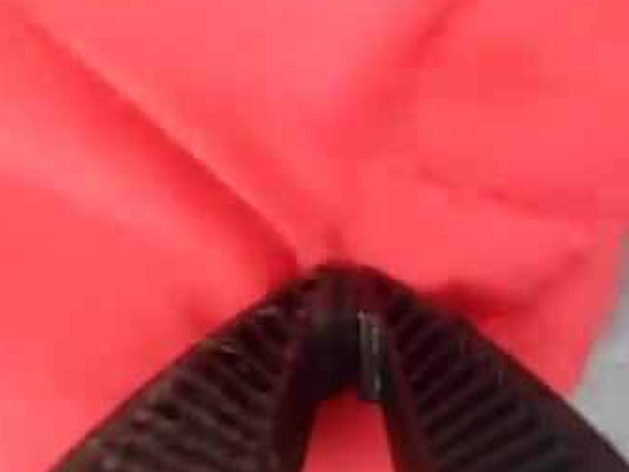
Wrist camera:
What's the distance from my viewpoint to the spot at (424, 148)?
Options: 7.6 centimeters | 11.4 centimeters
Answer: 11.4 centimeters
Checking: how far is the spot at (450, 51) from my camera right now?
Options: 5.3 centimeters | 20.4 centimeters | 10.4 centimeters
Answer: 10.4 centimeters
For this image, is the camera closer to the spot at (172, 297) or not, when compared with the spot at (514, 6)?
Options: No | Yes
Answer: No
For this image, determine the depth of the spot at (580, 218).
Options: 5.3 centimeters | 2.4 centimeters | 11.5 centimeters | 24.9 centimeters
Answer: 11.5 centimeters
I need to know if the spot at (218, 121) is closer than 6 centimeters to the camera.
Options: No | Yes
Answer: No
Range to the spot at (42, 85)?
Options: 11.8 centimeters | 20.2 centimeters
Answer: 11.8 centimeters
